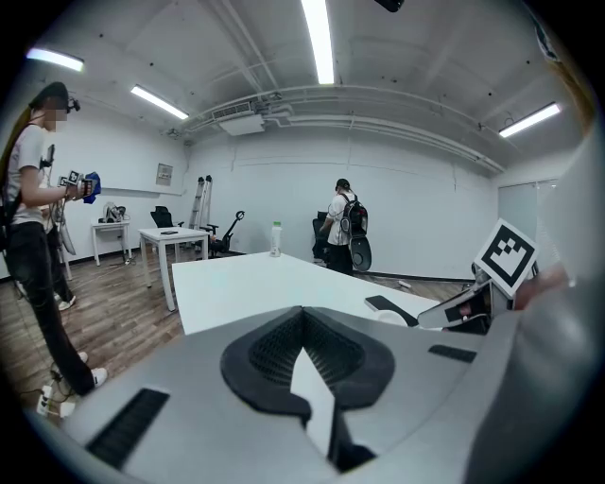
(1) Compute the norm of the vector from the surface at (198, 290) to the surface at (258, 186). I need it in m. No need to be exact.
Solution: 3.1
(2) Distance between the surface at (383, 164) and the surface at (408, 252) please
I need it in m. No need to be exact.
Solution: 1.9
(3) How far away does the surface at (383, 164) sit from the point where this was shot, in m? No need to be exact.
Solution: 2.5
